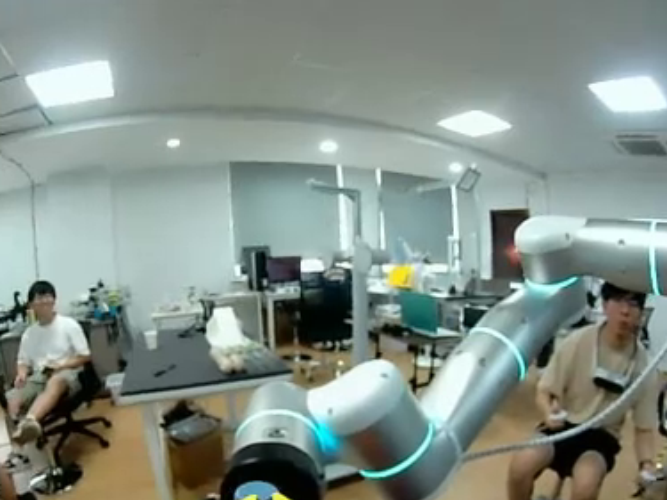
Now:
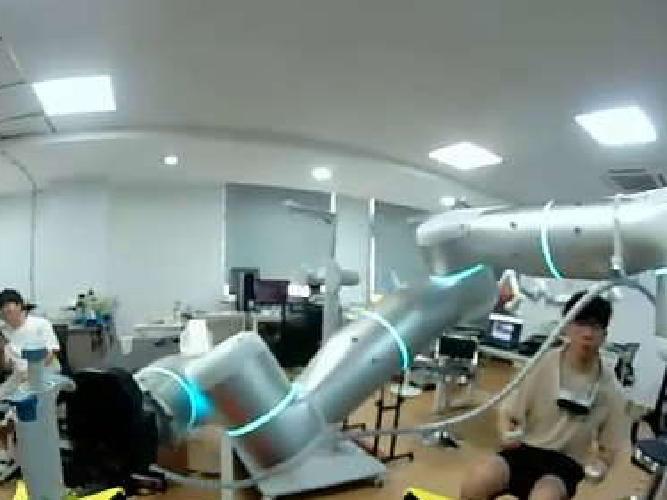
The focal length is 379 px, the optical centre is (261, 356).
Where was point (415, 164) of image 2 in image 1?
[424, 133]
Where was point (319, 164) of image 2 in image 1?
[325, 137]
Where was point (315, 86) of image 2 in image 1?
[324, 59]
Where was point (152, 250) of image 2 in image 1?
[159, 235]
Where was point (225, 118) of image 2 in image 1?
[228, 96]
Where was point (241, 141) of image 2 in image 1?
[246, 119]
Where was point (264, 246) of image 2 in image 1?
[271, 222]
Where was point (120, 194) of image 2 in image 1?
[121, 182]
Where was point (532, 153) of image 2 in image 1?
[542, 120]
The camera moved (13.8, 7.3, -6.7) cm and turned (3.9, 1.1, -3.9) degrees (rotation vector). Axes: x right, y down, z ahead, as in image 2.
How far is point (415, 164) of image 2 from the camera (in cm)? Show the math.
In image 1: (424, 133)
Lens distortion: too large to triangulate
Depth ≈ 386.1 cm
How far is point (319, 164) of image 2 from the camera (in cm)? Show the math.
In image 1: (325, 137)
Lens distortion: too large to triangulate
Depth ≈ 393.1 cm
